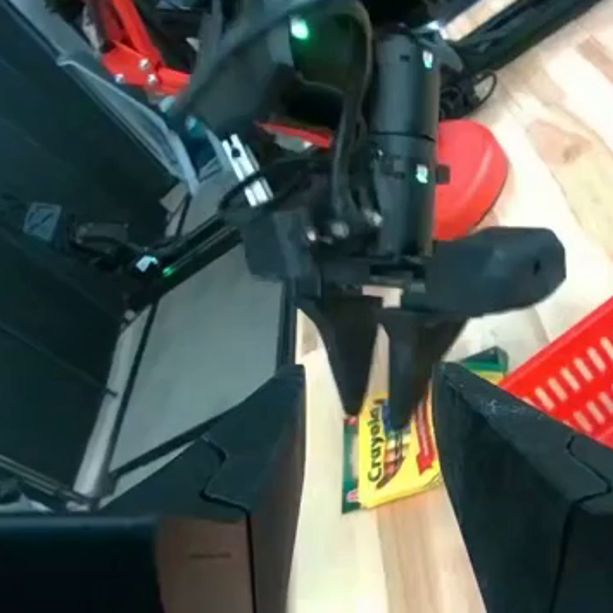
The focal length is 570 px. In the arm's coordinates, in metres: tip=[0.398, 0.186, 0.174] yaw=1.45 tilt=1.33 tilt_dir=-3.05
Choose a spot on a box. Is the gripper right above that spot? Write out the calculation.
Box: pixel (396, 448)
Going straight down, the gripper lands: right of the image
Error right in the image ≈ -0.102 m
Error up in the image ≈ 0.131 m
Image right, in the arm's axes = (cos(yaw), sin(yaw)) = (cos(1.45), sin(1.45)) = (0.121, 0.993)
Image up, in the arm's axes = (-sin(yaw), cos(yaw)) = (-0.993, 0.121)
Move = error right × image right + error up × image up = -0.102 × (0.121, 0.993) + 0.131 × (-0.993, 0.121) = (-0.142, -0.085) m
New position = tip + move = (0.398, 0.186) + (-0.142, -0.085) = (0.256, 0.101) m
Distance to move = √((-0.142)² + (-0.085)²) = 0.165 m
Lined up (within 0.02 m)? 0.165 ≥ 0.02, so no
